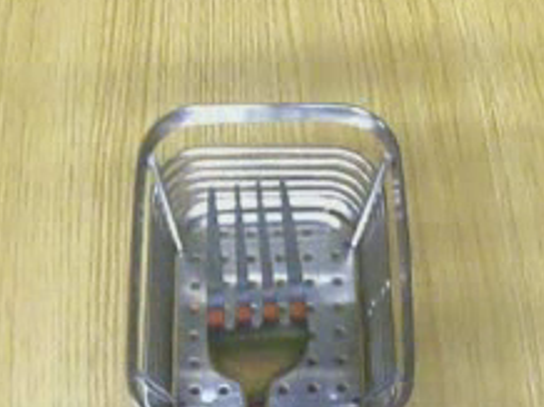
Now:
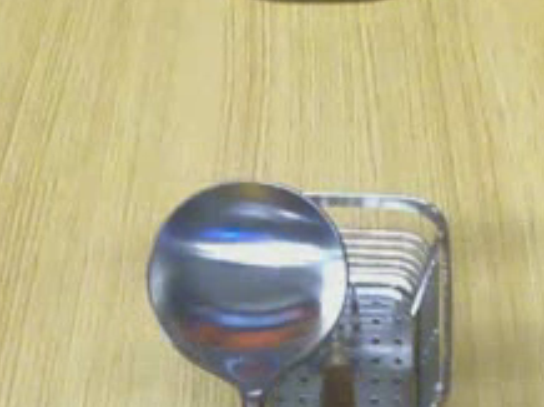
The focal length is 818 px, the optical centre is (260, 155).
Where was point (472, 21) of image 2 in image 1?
out of view
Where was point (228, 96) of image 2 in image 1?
out of view
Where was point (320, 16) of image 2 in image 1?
out of view
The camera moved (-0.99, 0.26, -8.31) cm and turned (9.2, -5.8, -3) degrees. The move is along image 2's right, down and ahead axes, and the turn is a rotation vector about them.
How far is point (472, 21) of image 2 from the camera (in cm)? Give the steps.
In image 1: out of view, so can't triangulate
Depth by eye ~ 50.6 cm
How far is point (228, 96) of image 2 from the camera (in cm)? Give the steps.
In image 1: out of view, so can't triangulate
Depth by eye ~ 48.6 cm
